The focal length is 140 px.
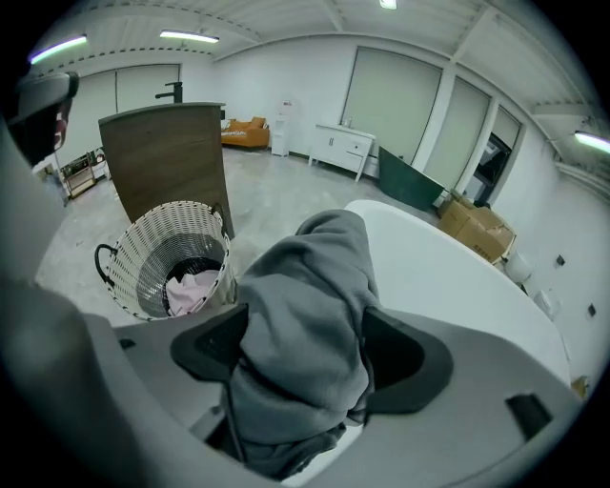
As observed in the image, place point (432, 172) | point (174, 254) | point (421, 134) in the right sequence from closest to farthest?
point (174, 254)
point (421, 134)
point (432, 172)

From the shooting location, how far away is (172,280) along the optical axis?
0.434 metres

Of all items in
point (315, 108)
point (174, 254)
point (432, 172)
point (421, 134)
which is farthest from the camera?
point (315, 108)

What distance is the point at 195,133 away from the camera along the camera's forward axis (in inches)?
15.97

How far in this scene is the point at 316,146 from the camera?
227.4 centimetres

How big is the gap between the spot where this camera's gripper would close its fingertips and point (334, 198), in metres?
1.604

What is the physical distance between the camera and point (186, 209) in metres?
0.438

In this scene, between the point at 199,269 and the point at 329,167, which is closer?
the point at 199,269

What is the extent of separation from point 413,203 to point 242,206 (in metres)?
2.440

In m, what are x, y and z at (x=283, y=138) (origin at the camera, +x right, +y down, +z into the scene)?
(-0.428, -2.098, 2.641)

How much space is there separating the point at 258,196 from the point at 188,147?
95.8 cm

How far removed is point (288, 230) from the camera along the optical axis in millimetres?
1049

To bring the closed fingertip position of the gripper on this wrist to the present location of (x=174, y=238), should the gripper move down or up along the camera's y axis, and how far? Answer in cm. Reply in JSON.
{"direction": "up", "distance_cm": 5.3}

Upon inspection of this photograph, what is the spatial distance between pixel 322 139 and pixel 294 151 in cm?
102.1

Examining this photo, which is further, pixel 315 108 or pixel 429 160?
pixel 315 108

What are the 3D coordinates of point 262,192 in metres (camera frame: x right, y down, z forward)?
(-0.441, -0.498, 1.458)

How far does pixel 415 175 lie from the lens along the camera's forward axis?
1.664 meters

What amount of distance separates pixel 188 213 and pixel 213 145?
323mm

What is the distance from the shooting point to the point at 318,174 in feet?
7.192

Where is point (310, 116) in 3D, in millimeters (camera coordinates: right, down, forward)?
(126, -2481, 2402)

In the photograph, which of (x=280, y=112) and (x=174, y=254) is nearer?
(x=174, y=254)

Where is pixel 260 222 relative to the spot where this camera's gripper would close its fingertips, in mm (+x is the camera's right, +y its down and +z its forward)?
(-324, -177, 962)

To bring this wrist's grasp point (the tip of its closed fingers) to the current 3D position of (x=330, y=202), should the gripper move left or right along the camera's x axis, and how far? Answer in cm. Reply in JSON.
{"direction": "right", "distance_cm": 28.7}

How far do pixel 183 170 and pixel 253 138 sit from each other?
10.097ft

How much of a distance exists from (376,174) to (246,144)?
2799 millimetres

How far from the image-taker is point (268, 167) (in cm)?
214.2

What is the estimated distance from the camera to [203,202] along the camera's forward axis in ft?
1.930
